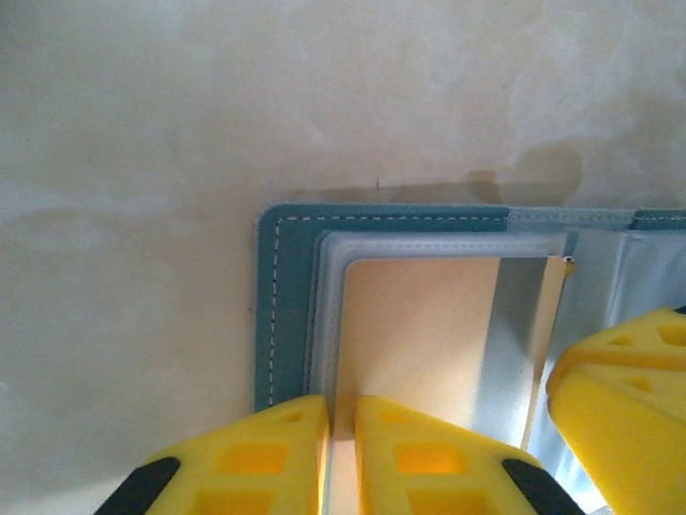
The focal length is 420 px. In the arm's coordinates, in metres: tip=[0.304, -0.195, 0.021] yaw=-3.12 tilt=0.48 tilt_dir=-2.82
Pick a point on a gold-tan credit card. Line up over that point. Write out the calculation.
Gold-tan credit card: pixel (418, 333)
Where the gripper would land: (339, 415)
Error right in the image ≈ 0.018 m
Error up in the image ≈ 0.018 m
Image right, in the arm's axes = (cos(yaw), sin(yaw)) = (cos(-3.12), sin(-3.12)) = (-1.000, -0.022)
Image up, in the arm's axes = (-sin(yaw), cos(yaw)) = (0.022, -1.000)
Move = error right * image right + error up * image up = 0.018 * (-1.000, -0.022) + 0.018 * (0.022, -1.000) = (-0.018, -0.018) m
New position = tip + move = (0.304, -0.195) + (-0.018, -0.018) = (0.286, -0.213) m
Length of the move = sqrt((-0.018)^2 + (-0.018)^2) = 0.025 m
Lined up before moving (within 0.02 m)? 0.025 >= 0.02, so no
